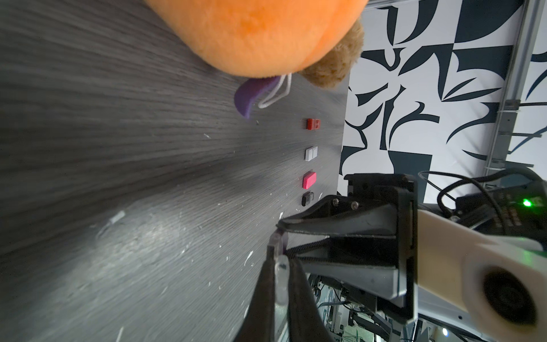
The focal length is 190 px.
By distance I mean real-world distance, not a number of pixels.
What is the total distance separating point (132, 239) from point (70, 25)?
0.082m

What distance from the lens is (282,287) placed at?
82 millimetres

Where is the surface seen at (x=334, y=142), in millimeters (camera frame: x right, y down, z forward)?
(165, -61, 565)

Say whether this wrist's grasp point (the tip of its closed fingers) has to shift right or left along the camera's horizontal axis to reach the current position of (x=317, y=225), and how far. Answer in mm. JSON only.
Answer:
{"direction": "right", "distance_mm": 26}

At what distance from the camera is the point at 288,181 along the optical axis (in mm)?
268

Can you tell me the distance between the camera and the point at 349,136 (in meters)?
0.764

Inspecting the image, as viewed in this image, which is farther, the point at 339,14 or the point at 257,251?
the point at 257,251

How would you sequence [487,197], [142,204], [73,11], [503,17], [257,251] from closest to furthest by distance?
[73,11]
[142,204]
[487,197]
[257,251]
[503,17]

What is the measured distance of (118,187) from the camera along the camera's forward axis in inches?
3.28

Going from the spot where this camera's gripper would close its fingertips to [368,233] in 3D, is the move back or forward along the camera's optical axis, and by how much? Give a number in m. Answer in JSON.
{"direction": "forward", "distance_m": 0.034}

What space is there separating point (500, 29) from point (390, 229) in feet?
2.693

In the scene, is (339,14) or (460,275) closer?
(339,14)

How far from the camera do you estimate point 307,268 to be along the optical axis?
0.121 m

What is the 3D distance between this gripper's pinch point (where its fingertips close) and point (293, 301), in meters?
0.029

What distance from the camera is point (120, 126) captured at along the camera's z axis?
0.081 m

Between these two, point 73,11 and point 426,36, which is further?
point 426,36

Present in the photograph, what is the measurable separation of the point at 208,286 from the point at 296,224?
0.276ft

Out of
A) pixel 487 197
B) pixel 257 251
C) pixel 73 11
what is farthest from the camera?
pixel 257 251

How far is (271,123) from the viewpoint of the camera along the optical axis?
20.2 cm

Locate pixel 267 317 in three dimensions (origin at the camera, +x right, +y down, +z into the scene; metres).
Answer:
(-0.003, 0.046, 0.061)

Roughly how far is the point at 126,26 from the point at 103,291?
10.6cm

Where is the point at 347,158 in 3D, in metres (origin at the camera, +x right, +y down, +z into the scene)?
(0.280, -0.026, 0.775)

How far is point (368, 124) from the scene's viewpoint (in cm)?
73.2

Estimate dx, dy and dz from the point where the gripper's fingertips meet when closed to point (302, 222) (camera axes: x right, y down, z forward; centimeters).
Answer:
(1.5, -1.5, 3.0)

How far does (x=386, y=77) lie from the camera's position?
2.269 feet

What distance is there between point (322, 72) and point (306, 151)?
15.5 cm
